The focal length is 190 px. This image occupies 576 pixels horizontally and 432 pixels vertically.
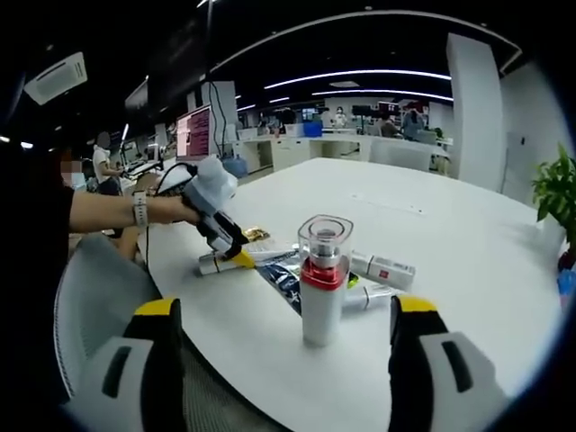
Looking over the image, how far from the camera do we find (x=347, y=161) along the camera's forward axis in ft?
3.54

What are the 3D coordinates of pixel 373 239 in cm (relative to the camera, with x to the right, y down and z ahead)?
(19.1, 5.3, 38.4)

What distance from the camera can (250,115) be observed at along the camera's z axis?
5115 millimetres

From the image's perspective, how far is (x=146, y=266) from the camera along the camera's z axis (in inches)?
14.38

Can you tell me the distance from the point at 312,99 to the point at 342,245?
239.22 inches

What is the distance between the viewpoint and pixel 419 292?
23.6 centimetres

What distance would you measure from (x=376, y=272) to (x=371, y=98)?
5.75 meters

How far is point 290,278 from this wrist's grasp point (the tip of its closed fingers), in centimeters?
18.8

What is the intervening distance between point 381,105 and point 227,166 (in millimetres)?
4043

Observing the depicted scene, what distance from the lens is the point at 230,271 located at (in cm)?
34.2

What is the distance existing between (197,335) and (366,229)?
0.41 m

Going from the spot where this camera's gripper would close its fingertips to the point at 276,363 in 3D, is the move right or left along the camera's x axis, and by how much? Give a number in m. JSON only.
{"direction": "left", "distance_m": 0.022}

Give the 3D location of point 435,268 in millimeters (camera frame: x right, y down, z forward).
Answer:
(287, 102, 270)

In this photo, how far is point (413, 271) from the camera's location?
0.25 metres

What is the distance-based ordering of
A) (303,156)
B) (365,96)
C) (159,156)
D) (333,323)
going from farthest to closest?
(365,96)
(303,156)
(159,156)
(333,323)

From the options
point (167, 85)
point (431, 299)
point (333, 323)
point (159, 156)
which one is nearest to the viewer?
point (333, 323)

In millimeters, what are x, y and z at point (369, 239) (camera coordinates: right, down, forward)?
(183, 53, 385)

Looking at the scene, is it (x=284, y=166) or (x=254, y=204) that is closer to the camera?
(x=254, y=204)

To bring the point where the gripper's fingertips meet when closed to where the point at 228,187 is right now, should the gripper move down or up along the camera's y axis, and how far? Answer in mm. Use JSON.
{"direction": "up", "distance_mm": 97}

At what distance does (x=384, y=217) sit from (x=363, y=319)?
12.58 inches

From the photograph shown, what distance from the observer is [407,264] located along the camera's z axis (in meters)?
0.30

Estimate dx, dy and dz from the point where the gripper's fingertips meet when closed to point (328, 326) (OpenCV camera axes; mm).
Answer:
(35, 63, 46)

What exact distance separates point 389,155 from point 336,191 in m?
0.70

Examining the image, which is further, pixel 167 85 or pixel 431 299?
pixel 167 85

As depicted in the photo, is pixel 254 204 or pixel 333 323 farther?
pixel 254 204

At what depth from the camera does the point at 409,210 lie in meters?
0.48

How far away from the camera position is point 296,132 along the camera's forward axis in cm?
286.7
